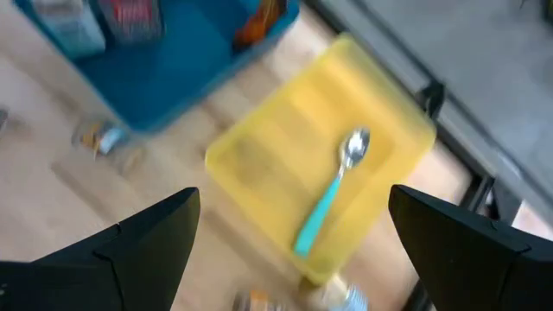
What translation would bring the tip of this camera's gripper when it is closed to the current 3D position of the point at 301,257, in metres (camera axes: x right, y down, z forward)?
(0.022, 0.106, 0.230)

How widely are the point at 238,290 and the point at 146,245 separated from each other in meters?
0.286

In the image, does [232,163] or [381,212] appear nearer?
[232,163]

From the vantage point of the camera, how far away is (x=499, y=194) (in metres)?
0.439

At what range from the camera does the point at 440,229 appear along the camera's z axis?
8.5 cm

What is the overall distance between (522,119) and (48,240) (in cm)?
240.2

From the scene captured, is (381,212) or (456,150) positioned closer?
(381,212)

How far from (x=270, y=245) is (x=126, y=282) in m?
0.294

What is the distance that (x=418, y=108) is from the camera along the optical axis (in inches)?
17.28

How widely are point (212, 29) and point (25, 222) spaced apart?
31.0cm

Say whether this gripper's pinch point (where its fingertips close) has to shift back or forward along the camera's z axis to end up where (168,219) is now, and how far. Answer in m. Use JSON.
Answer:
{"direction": "back", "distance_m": 0.028}

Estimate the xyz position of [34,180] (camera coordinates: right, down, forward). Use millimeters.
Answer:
(-251, 28, 291)

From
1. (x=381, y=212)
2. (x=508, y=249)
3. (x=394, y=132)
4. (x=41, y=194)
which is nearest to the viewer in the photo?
(x=508, y=249)

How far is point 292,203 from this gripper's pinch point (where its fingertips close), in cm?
25.9

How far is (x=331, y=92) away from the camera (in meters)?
0.418

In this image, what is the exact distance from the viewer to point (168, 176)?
1.079 ft

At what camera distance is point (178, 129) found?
1.131 feet

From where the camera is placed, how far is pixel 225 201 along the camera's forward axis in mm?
341

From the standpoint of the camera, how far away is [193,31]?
37.8 centimetres

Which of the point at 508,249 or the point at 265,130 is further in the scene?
the point at 265,130

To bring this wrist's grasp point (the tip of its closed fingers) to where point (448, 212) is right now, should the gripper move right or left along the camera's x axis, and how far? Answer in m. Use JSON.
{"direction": "right", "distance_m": 0.041}

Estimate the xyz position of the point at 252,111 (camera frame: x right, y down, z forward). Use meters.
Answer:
(-0.030, -0.057, 0.377)

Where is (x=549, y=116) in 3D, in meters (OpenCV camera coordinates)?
(1.858, -0.253, 1.885)

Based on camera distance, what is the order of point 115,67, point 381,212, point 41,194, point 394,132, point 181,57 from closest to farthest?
point 41,194
point 115,67
point 181,57
point 381,212
point 394,132

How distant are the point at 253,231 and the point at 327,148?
0.153m

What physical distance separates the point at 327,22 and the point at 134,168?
348 mm

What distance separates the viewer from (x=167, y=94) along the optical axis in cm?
34.9
